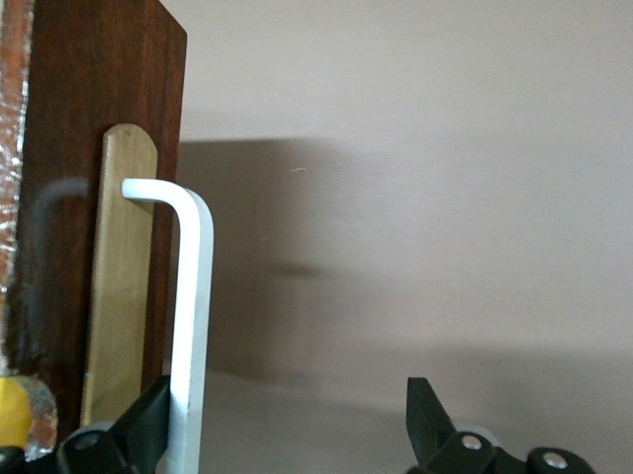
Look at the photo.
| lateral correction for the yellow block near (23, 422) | left |
